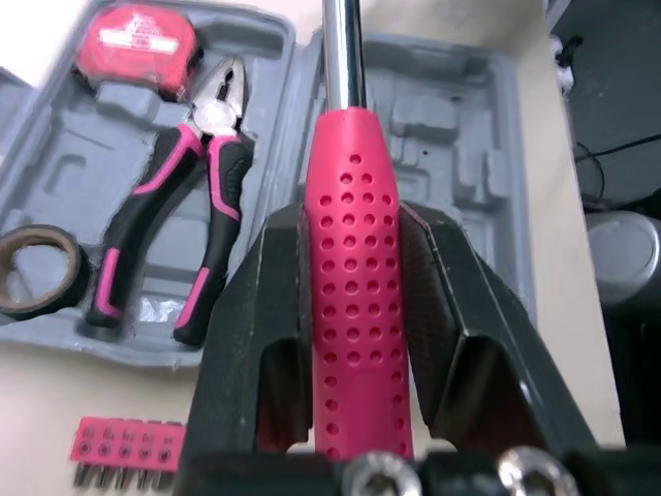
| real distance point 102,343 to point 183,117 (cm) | 12.0 |
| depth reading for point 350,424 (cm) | 8.2 |
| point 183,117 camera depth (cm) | 21.5 |
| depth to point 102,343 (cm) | 16.3 |
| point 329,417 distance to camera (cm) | 8.3 |
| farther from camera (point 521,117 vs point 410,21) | point 410,21 |
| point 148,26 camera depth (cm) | 22.8 |
